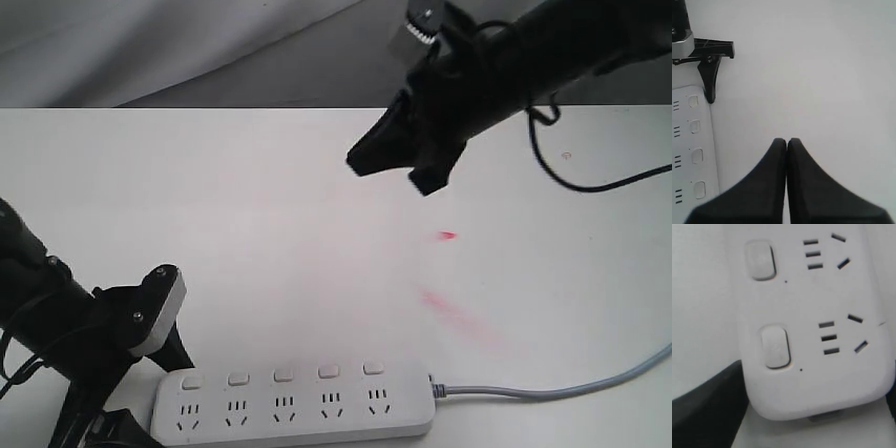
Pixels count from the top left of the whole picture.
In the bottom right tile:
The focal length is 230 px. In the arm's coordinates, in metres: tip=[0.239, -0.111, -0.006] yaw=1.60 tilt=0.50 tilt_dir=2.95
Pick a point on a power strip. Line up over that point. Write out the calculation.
Power strip: at (818, 317)
Where the gripper would land: (820, 386)
Gap right in the image: about -0.003 m
Gap up in the image: about 0.033 m
Image right, in the arm's axes = (cos(yaw), sin(yaw)) = (cos(1.60), sin(1.60)) = (-0.029, 1.000)
Image up, in the arm's axes = (-sin(yaw), cos(yaw)) = (-1.000, -0.029)
Move = gap right * image right + gap up * image up = -0.003 * (-0.029, 1.000) + 0.033 * (-1.000, -0.029) = (-0.033, -0.004) m
Target = tip + move = (0.239, -0.111) + (-0.033, -0.004) = (0.206, -0.115) m
Length of the move = sqrt((-0.033)^2 + (-0.004)^2) = 0.033 m
Lined up before moving (within 0.02 m)? 0.033 >= 0.02, so no
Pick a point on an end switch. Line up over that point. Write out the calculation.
End switch: at (776, 346)
Where the gripper would land: (820, 386)
Gap right in the image: about -0.022 m
Gap up in the image: about 0.020 m
Image right, in the arm's axes = (cos(yaw), sin(yaw)) = (cos(1.60), sin(1.60)) = (-0.029, 1.000)
Image up, in the arm's axes = (-sin(yaw), cos(yaw)) = (-1.000, -0.029)
Move = gap right * image right + gap up * image up = -0.022 * (-0.029, 1.000) + 0.020 * (-1.000, -0.029) = (-0.019, -0.023) m
Target = tip + move = (0.239, -0.111) + (-0.019, -0.023) = (0.220, -0.134) m
Length of the move = sqrt((-0.019)^2 + (-0.023)^2) = 0.030 m
Lined up before moving (within 0.02 m)? 0.030 >= 0.02, so no
